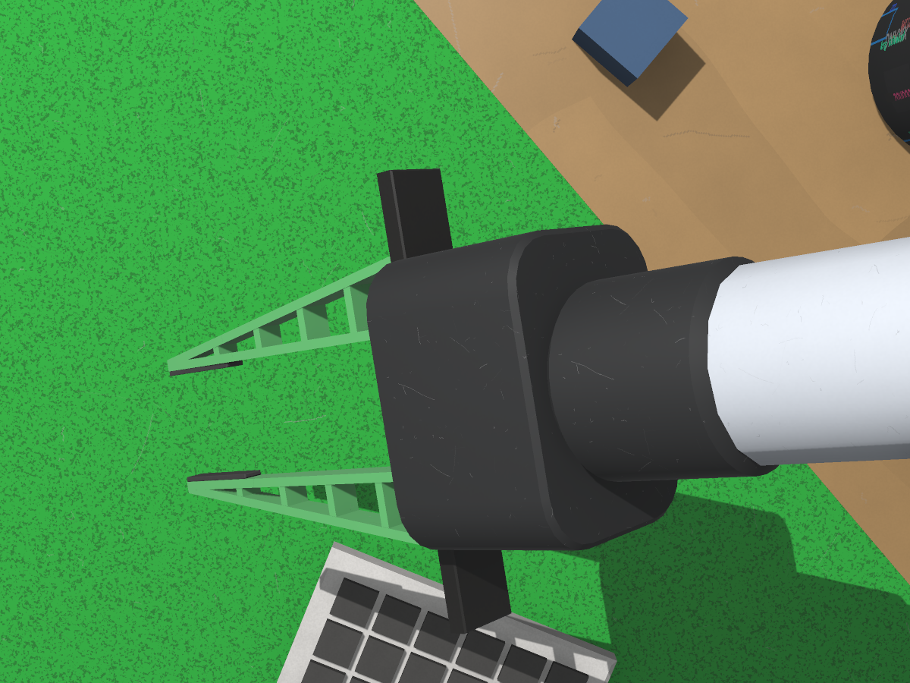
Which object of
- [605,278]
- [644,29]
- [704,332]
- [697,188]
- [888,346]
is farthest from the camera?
[697,188]

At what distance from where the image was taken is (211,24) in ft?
1.734

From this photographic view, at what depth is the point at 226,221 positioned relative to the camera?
535 mm

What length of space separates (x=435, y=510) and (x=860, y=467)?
289 mm

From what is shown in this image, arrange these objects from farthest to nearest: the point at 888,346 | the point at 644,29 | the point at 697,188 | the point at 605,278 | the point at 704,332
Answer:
the point at 697,188, the point at 644,29, the point at 605,278, the point at 704,332, the point at 888,346

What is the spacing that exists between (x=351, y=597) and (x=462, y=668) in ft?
0.184

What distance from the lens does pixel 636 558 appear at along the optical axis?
0.548 m

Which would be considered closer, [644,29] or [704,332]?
[704,332]

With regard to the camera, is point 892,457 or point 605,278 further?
point 605,278

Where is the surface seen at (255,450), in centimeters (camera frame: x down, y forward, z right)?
(4.6, 54.4, -8.5)

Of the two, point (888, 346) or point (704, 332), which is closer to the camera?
point (888, 346)

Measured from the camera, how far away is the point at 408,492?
12.63 inches

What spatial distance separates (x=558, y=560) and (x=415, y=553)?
0.062 m

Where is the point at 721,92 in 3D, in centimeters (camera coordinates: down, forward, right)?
(-10.3, 53.0, 11.1)

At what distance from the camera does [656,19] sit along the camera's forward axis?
49.8cm

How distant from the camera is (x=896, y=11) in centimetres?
50.1

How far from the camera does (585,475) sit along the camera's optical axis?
30.3 centimetres

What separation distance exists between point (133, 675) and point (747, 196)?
1.093ft

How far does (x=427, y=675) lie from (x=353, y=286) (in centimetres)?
23.3

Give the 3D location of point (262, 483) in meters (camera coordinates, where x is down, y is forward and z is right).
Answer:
(0.044, 0.399, -0.060)

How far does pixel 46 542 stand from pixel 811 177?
0.360m

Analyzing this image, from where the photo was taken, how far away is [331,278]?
0.537m

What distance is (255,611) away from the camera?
21.65 inches
